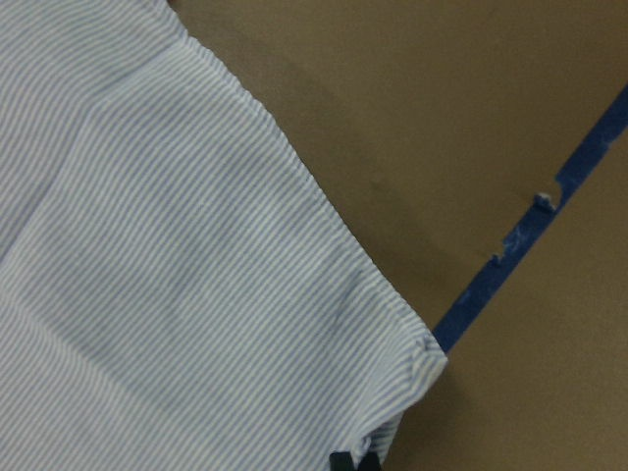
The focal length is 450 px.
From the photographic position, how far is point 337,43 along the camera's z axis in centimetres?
18.9

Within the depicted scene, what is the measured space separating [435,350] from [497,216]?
6.0 cm

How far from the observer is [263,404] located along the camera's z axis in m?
0.170

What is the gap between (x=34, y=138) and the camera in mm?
186

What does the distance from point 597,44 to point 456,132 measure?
66mm

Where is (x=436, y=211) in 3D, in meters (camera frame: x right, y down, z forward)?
(0.048, -0.009, 0.180)

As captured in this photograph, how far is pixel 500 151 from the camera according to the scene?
18.0 centimetres

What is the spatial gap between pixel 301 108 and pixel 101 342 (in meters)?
0.125

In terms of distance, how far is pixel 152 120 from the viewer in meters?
0.180

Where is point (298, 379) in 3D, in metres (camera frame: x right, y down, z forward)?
(-0.006, 0.054, 0.169)

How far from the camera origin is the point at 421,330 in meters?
0.161

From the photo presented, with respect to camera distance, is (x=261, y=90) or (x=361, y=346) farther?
(x=261, y=90)

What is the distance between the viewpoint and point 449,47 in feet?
0.607

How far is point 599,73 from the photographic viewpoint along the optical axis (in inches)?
7.05

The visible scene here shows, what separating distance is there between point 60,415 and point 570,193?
0.734 feet

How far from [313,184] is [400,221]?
0.038 meters

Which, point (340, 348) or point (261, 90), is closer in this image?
point (340, 348)

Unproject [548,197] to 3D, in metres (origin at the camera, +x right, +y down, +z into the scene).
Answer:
(0.091, -0.014, 0.177)

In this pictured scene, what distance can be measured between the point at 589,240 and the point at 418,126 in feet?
0.260

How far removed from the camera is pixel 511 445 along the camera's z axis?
17.1cm
